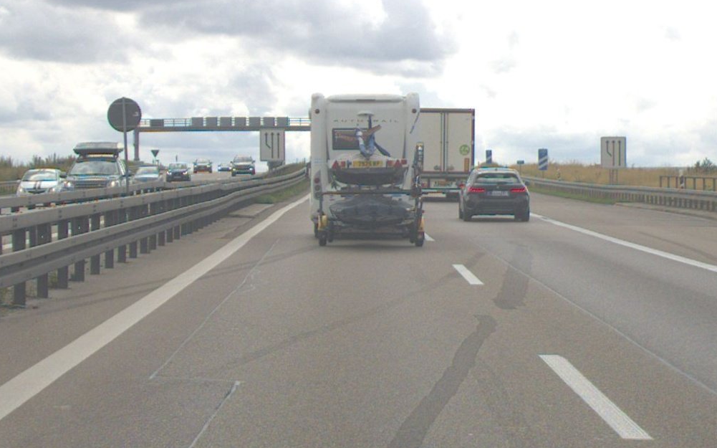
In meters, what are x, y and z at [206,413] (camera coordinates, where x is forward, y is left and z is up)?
(14.76, 0.91, -1.13)

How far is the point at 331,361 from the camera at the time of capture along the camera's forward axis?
60.8ft

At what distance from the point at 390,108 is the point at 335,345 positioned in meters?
27.7

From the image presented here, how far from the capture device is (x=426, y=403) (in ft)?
51.1

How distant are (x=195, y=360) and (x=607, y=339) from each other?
4098 mm

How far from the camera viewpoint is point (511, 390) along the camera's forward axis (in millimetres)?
16395

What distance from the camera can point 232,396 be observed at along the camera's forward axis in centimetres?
1583

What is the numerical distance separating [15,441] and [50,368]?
4565 mm

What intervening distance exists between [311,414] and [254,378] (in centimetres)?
248

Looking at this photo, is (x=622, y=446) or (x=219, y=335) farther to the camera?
(x=219, y=335)

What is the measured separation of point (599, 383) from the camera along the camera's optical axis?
55.6ft

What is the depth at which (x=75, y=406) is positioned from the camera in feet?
50.6

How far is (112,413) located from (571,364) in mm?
4694

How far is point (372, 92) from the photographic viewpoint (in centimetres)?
4794

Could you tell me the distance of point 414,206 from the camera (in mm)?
42073

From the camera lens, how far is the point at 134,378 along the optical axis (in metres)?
17.2

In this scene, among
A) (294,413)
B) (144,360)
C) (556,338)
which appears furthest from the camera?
(556,338)

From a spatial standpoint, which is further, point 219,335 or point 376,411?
point 219,335

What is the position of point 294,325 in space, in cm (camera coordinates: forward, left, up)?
(2275, 59, -93)

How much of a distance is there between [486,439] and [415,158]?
92.2 feet

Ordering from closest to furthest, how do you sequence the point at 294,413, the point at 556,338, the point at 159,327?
the point at 294,413, the point at 556,338, the point at 159,327

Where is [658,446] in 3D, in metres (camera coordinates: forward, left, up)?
(13.04, -1.59, -1.18)

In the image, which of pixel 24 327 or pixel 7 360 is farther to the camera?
pixel 24 327
